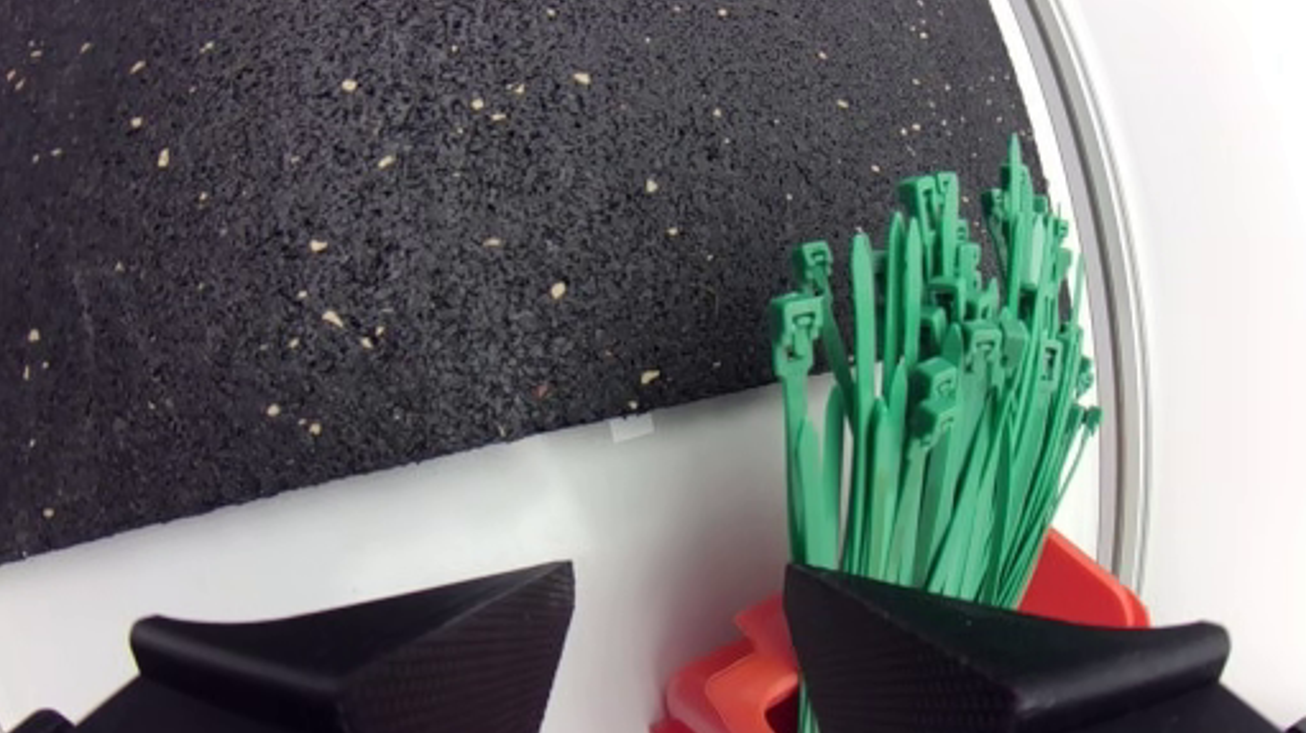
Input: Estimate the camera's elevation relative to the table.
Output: Around 6.7 in.
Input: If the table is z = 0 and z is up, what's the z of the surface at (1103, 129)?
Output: Around 1.5 in.
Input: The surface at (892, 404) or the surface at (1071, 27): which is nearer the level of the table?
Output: The surface at (1071, 27).
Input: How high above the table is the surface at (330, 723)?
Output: Around 4.5 in.
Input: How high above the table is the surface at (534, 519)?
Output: Around 0.0 in.
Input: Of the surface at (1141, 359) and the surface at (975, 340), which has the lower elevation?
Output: The surface at (1141, 359).
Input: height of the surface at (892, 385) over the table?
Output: Around 3.8 in.
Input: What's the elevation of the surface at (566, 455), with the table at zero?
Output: Around 0.0 in.
